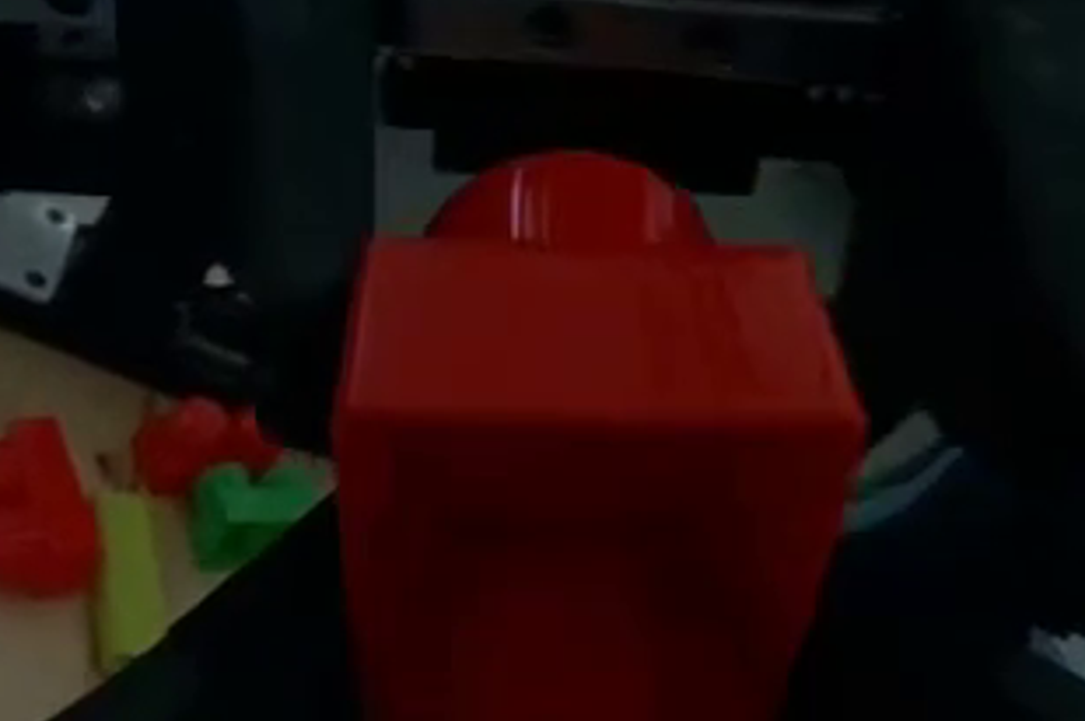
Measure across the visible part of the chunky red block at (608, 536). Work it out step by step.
Physical size ≈ 3.1 cm
Edge pixels: (342, 522), (831, 548)
Size in pixels = √((831 − 342)² + (548 − 522)²) = 490 px
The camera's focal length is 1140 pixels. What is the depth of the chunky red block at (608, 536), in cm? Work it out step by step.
Distance = focal length × physical size / size in pixels = 1140 × 3.1 / 490 = 7.2 cm
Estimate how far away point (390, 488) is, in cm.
7.0
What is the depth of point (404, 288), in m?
0.073
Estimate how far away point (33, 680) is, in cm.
39.7
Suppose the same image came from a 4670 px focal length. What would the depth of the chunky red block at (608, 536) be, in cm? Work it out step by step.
Distance = focal length × physical size / size in pixels = 4670 × 3.1 / 490 = 29.5 cm
